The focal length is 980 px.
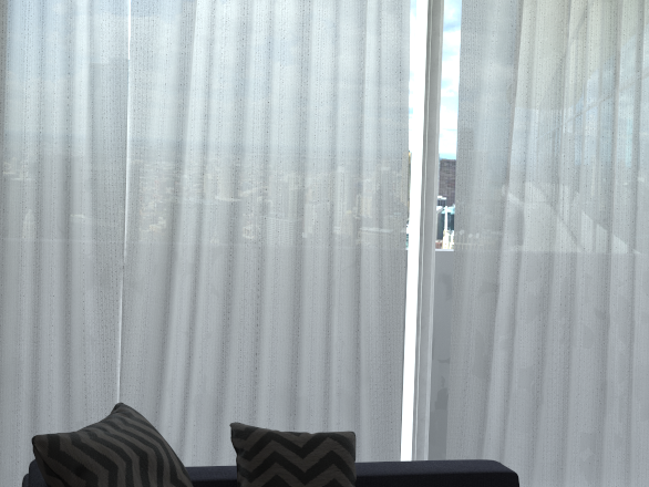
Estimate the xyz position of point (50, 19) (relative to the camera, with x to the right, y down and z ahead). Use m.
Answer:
(-1.00, -0.81, 3.49)

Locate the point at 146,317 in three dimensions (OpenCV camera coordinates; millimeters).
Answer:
(-670, 277, 3654)

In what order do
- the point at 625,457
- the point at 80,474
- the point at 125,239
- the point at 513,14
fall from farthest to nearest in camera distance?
the point at 625,457
the point at 513,14
the point at 125,239
the point at 80,474

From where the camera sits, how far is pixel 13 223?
348cm

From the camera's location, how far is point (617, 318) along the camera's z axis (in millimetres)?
4155

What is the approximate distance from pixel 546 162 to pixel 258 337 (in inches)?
53.5

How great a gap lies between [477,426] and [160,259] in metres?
1.43

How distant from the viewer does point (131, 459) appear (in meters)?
2.66

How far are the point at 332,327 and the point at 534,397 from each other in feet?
2.89

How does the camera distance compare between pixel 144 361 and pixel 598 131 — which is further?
pixel 598 131

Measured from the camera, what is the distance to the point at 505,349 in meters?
3.99

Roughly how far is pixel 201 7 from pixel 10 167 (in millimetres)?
934

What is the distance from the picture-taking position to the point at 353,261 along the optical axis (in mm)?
3812

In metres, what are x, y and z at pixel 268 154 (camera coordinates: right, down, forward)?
(-0.21, -0.34, 3.72)

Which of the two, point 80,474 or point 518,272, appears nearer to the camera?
point 80,474

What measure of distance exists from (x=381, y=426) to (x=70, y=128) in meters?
1.67

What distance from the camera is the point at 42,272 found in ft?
11.5

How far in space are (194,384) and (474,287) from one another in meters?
1.18

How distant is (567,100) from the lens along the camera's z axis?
4.05 meters

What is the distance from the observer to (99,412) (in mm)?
3591

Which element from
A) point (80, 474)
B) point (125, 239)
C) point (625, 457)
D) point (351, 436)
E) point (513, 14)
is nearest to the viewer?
point (80, 474)

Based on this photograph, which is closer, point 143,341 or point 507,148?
point 143,341

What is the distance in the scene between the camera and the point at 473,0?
3892 millimetres
